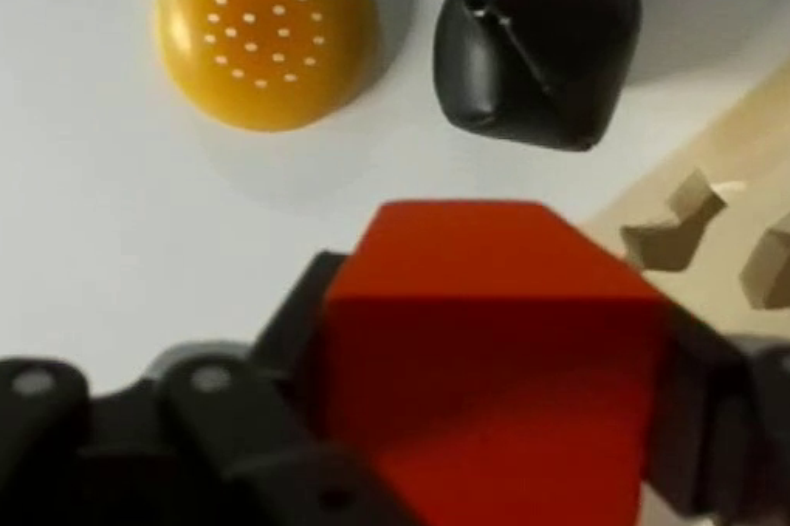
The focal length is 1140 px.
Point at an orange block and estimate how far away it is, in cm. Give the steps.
Location: (488, 356)
Endpoints: (317, 349), (653, 406)
Apparent size = √((653 − 317)² + (406 − 349)²) = 341 px
True size ≈ 4.2 cm
Distance from the camera = focal length × true size ÷ apparent size = 1140 × 4.2 ÷ 341 = 14.0 cm
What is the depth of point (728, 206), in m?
0.31
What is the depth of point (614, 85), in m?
0.31
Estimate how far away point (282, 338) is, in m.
0.14
